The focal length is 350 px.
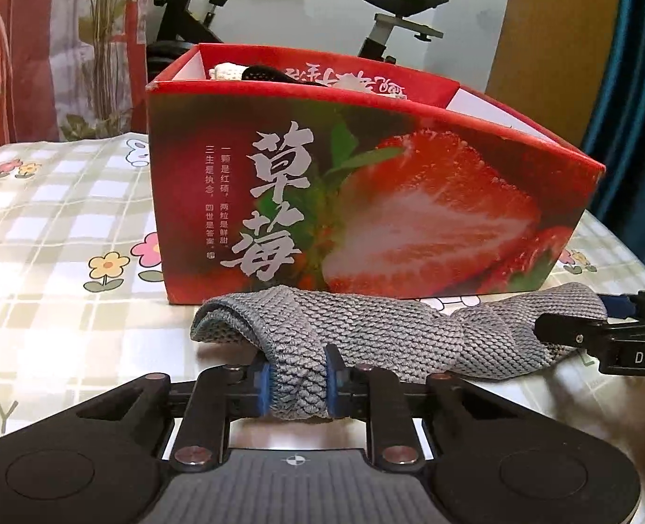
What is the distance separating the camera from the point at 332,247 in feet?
0.635

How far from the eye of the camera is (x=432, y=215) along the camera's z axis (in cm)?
19.3

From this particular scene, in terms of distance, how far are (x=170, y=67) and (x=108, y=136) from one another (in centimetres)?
69.3

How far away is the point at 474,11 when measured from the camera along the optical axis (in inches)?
30.36

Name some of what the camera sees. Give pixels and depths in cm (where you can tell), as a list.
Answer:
- blue curtain (633, 91)
- grey knitted sock (378, 331): 16.4 cm
- red strawberry box (397, 195): 18.0 cm

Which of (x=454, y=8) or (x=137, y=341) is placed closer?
(x=137, y=341)

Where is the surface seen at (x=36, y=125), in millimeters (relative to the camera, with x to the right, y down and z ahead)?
(-496, -246, 431)

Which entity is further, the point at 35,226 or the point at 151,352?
the point at 35,226

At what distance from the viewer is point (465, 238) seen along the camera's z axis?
212 millimetres

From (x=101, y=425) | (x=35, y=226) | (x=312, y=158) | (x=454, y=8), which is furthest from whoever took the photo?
(x=454, y=8)

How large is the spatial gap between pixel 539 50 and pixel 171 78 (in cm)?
81.5

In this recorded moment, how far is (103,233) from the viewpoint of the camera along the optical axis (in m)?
0.238

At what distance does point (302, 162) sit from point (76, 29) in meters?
0.679

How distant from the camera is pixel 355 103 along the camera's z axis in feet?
0.471

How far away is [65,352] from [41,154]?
1.108 ft

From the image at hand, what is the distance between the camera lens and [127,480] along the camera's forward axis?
0.045m

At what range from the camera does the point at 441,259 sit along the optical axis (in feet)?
0.720

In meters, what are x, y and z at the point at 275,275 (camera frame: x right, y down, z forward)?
(-0.026, 0.008, 0.198)
